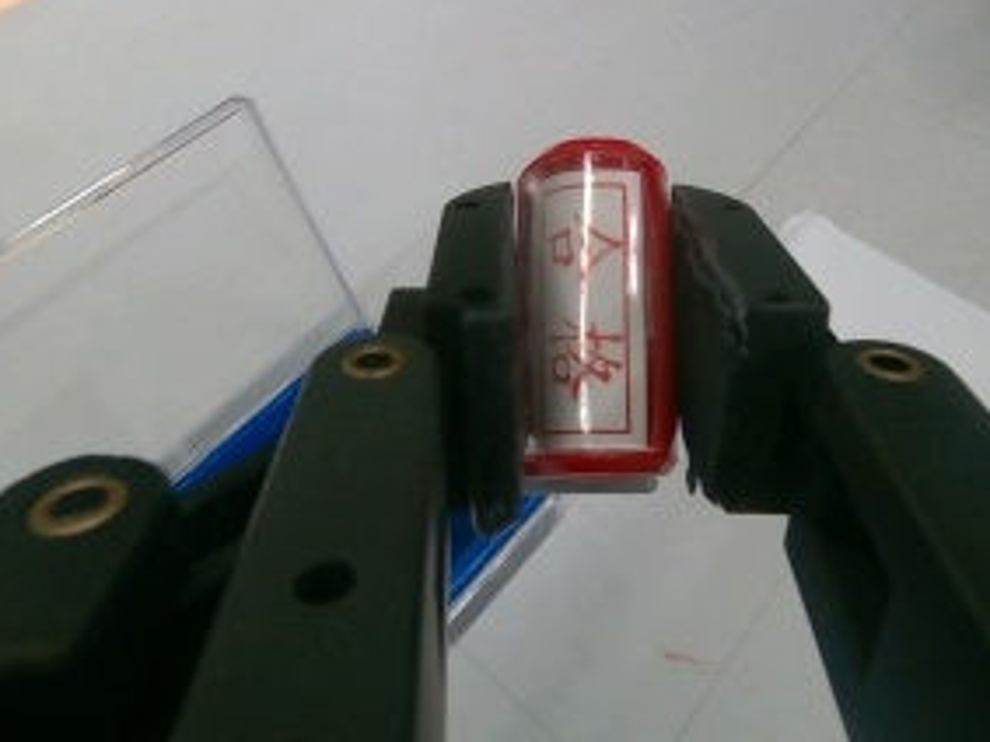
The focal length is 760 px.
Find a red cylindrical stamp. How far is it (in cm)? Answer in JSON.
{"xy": [592, 187], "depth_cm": 10.6}
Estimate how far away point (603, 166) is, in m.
0.107
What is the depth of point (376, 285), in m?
0.276
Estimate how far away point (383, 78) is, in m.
0.327
